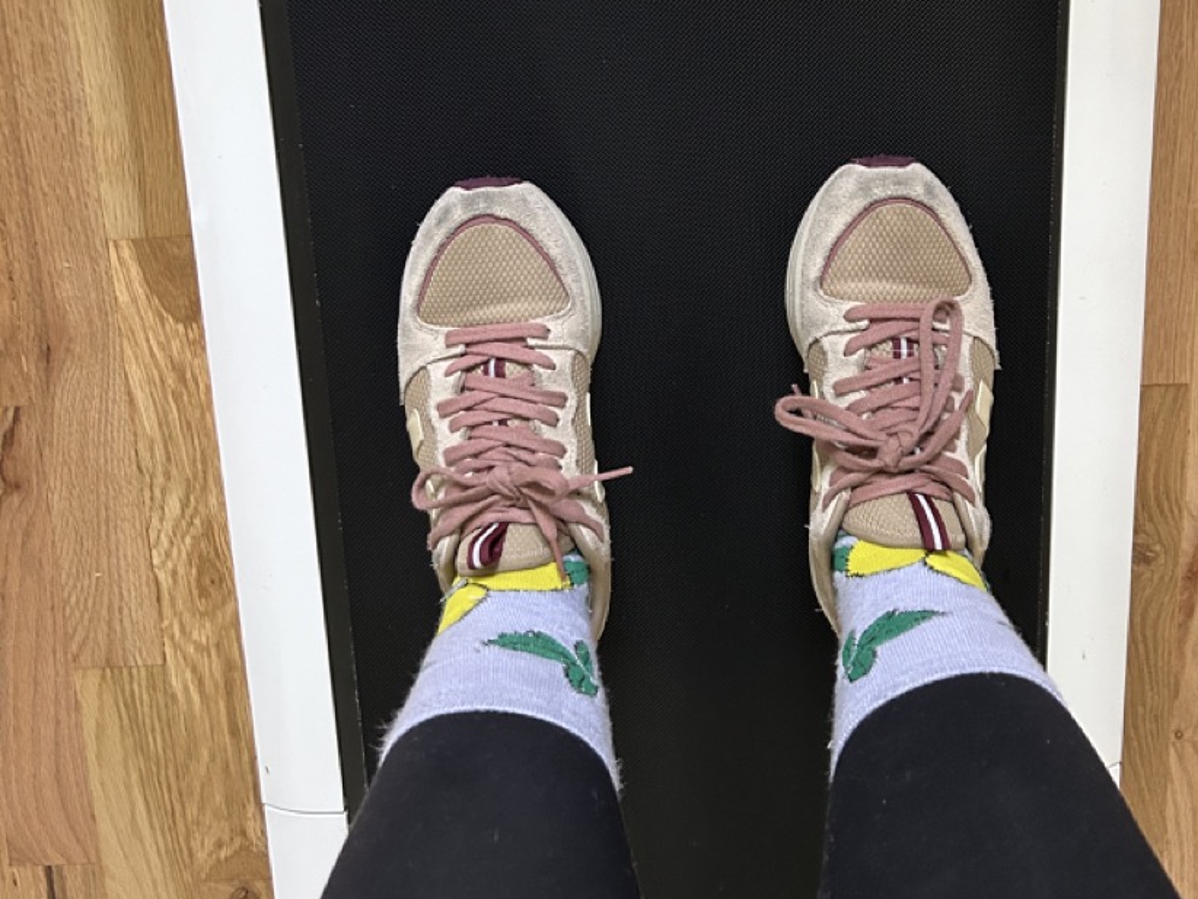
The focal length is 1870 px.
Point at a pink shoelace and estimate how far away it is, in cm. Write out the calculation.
Location: (502, 450)
Edges: (497, 325), (499, 560)
Size in the image = sqrt((499 - 497)**2 + (560 - 325)**2) = 235 px
Actual size ~ 12.2 cm
Depth = focal length * actual size / size in the image = 1870 * 12.2 / 235 = 97.1 cm
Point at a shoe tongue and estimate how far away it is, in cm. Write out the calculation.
Location: (515, 535)
Edges: (504, 574), (515, 362)
Size in the image = sqrt((515 - 504)**2 + (574 - 362)**2) = 212 px
Actual size ~ 10.9 cm
Depth = focal length * actual size / size in the image = 1870 * 10.9 / 212 = 96.1 cm
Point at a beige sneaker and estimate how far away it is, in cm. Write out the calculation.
Location: (892, 362)
Edges: (832, 624), (881, 158)
Size in the image = sqrt((881 - 832)**2 + (624 - 158)**2) = 469 px
Actual size ~ 24.4 cm
Depth = focal length * actual size / size in the image = 1870 * 24.4 / 469 = 97.3 cm
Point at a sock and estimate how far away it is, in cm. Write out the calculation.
Location: (515, 654)
Edges: (424, 660), (595, 652)
Size in the image = sqrt((595 - 424)**2 + (660 - 652)**2) = 171 px
Actual size ~ 8.3 cm
Depth = focal length * actual size / size in the image = 1870 * 8.3 / 171 = 90.8 cm
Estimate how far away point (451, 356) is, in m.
0.98
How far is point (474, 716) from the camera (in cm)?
84.1
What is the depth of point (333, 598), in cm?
98.9
